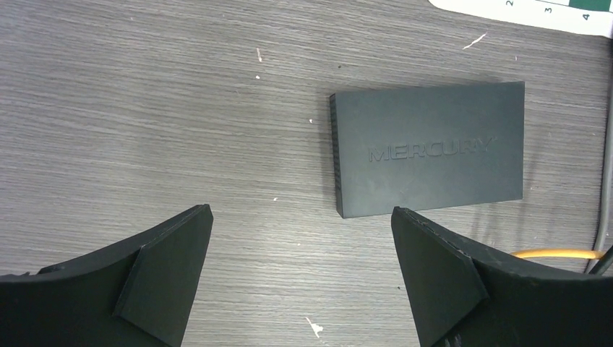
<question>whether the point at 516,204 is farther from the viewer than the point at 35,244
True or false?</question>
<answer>True</answer>
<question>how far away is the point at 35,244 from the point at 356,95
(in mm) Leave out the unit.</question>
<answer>284</answer>
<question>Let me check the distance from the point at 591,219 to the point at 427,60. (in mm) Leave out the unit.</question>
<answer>229</answer>
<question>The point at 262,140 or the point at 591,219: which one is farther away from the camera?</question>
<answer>point at 591,219</answer>
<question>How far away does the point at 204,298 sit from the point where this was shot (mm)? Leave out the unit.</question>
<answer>272</answer>
